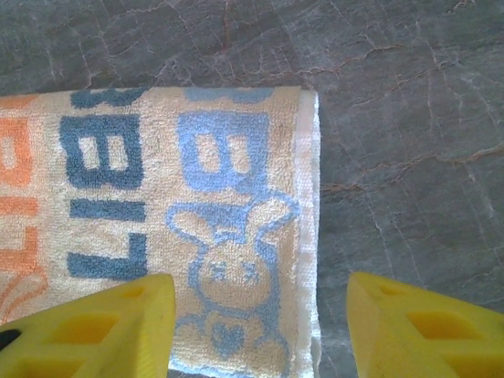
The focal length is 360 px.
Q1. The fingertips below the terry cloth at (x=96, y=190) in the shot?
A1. Yes.

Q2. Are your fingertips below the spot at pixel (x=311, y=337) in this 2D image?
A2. No.

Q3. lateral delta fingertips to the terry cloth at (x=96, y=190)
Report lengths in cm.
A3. To be in line with the terry cloth at (x=96, y=190), the fingertips should slide 7.7 cm to the left.

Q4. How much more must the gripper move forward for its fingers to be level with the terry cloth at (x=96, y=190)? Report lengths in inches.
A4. The forward offset of the terry cloth at (x=96, y=190) from the gripper's fingertips along the gripper's axis is 2.9 in.

